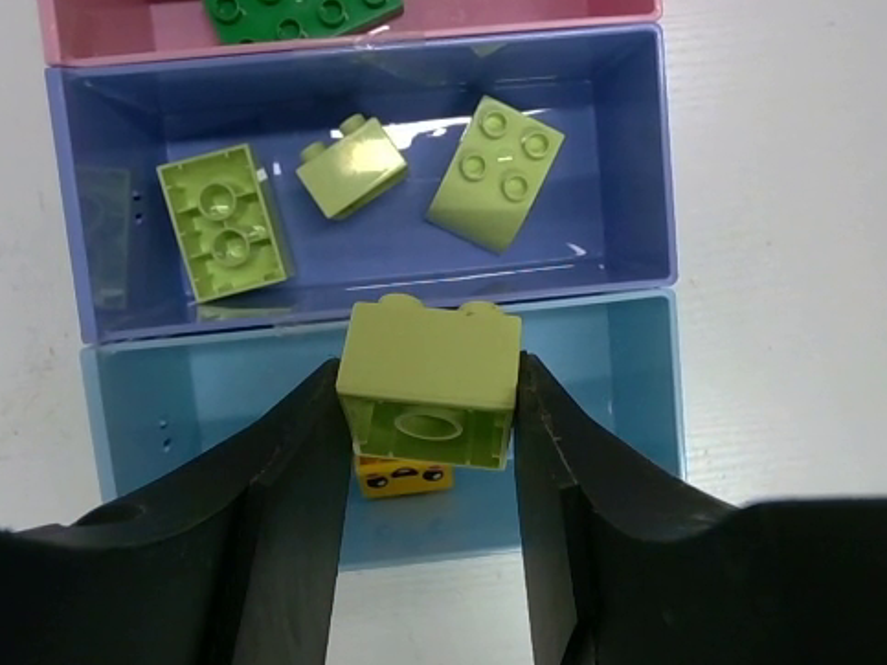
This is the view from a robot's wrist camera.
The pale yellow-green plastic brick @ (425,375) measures 3.1 centimetres across.
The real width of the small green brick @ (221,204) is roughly 3.4 centimetres.
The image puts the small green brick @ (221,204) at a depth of 24.8 centimetres.
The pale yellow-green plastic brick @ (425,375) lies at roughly 12.9 centimetres from the camera.
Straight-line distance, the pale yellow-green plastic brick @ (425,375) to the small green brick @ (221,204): 14.7 centimetres.
